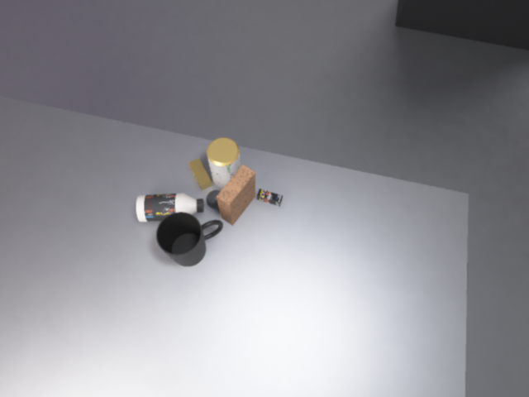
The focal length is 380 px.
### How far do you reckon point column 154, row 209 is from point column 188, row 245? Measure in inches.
About 4.0 inches.

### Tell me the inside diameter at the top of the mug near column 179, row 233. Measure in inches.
About 3.2 inches.

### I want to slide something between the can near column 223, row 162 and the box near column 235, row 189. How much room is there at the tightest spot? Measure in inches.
About 0.7 inches.

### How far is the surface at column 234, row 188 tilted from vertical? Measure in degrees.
About 89°.

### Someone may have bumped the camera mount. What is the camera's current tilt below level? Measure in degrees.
About 67°.

